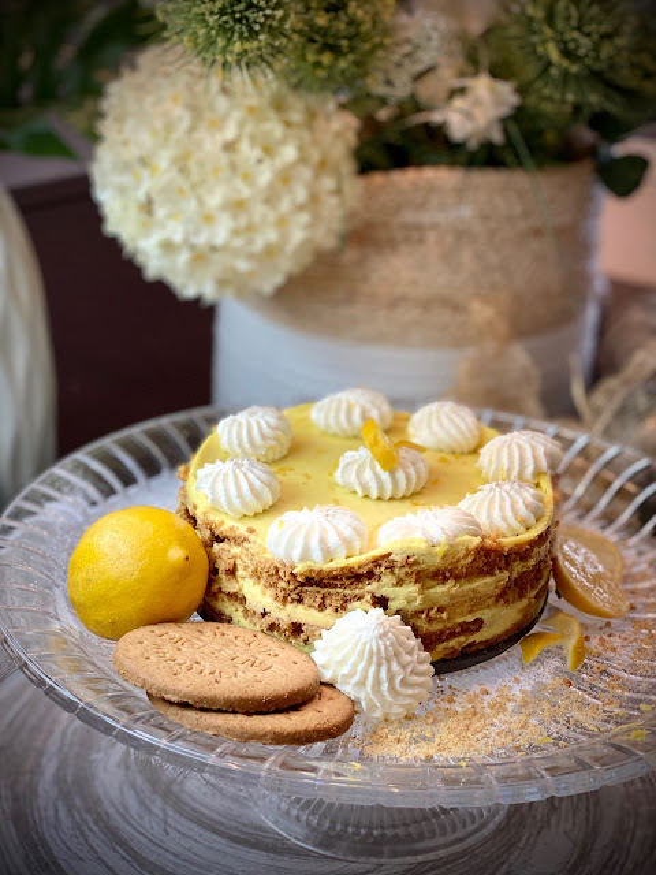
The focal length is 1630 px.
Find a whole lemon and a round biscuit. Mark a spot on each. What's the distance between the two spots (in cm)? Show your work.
Whole lemon: pixel (137, 572), depth ≈ 59.2 cm
Round biscuit: pixel (215, 666), depth ≈ 56.4 cm
Difference in the image plane ≈ 4.3 cm
Depth difference = 59.2 - 56.4 = 2.8 cm
Straight-line distance = √(difference in the image plane² + depth difference²) = √(4.3² + 2.8²) = 5.1 cm
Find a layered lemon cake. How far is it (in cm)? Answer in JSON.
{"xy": [373, 521], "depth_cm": 61.5}
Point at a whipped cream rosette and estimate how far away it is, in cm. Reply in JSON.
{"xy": [375, 663], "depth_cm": 56.9}
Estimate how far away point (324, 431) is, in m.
0.69
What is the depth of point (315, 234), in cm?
76.5
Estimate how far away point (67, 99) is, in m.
0.80
